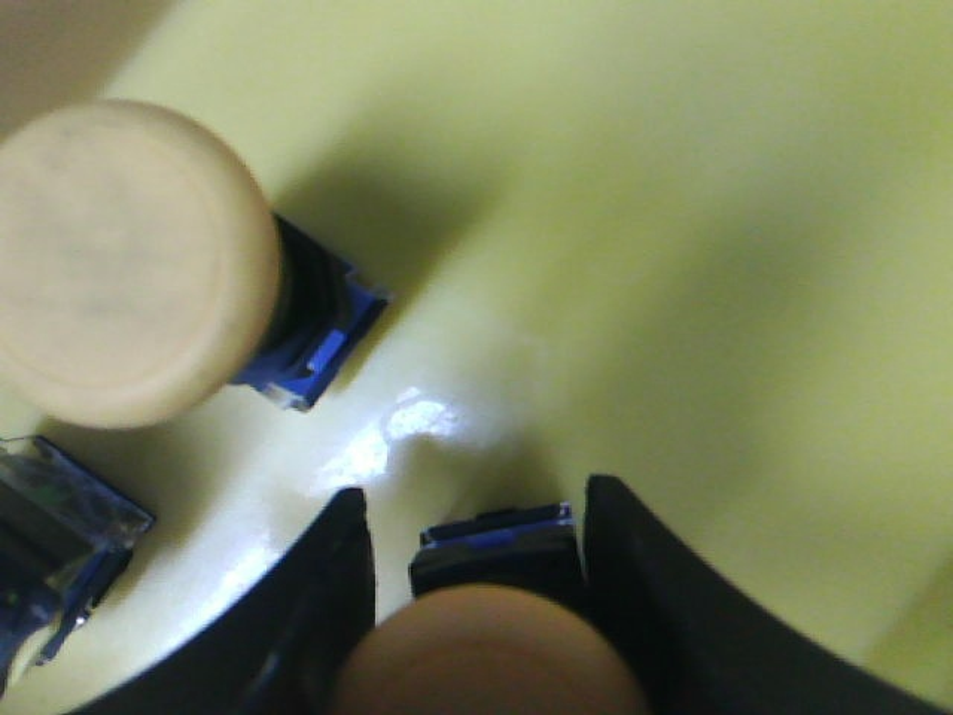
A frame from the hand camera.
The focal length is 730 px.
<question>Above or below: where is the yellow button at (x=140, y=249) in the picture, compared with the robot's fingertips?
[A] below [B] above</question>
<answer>B</answer>
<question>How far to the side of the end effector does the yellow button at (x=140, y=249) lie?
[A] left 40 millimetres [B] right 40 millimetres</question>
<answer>A</answer>
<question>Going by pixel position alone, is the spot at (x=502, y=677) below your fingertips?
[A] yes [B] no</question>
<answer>A</answer>
